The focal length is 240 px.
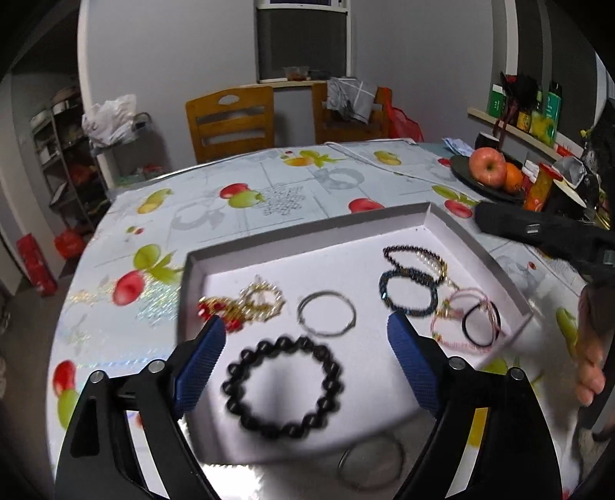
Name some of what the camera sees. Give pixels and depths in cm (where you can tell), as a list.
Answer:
- black bead bracelet (283, 387)
- silver bangle (327, 314)
- white tray (308, 235): 24.5 cm
- dark bracelet (408, 292)
- table (269, 185): 38.6 cm

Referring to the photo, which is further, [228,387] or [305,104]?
[305,104]

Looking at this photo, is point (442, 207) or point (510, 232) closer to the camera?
point (510, 232)

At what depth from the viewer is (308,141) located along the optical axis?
1.221 metres

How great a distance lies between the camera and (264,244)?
0.769 feet

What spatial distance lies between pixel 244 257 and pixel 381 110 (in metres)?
1.156

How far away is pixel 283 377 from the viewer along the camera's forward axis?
0.526 ft

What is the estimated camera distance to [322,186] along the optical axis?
378mm

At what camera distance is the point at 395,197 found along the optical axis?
35.4 cm

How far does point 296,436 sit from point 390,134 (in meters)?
1.292

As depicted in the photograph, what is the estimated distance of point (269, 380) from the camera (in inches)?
6.21

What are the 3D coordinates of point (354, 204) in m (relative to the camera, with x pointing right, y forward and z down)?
(0.068, 0.338, -0.074)

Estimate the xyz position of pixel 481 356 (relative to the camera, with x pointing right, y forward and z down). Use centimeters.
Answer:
(15.6, 15.4, 9.2)

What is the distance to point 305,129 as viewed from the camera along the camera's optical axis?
1169mm

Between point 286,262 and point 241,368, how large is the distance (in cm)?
12.2

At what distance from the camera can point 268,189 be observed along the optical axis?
374mm

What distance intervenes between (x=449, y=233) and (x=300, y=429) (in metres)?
0.258
